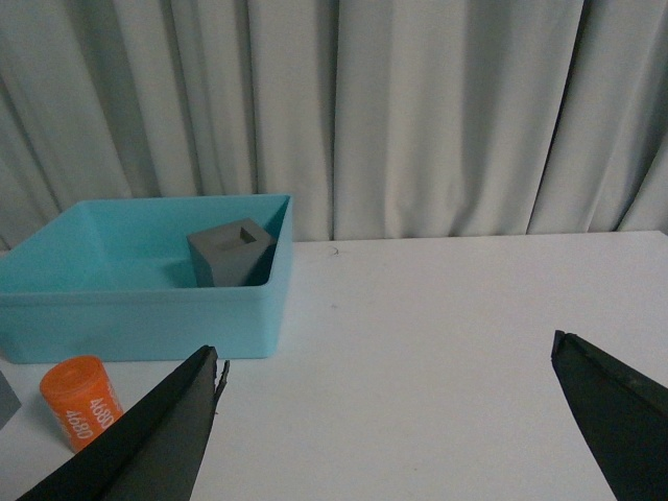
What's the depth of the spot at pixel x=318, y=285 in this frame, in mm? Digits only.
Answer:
587
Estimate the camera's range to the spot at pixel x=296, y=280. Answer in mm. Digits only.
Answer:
598
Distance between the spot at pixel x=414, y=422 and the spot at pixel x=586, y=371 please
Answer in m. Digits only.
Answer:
0.330
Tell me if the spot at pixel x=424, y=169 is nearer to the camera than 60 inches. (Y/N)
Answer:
Y
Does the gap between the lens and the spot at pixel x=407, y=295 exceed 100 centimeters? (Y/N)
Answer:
N
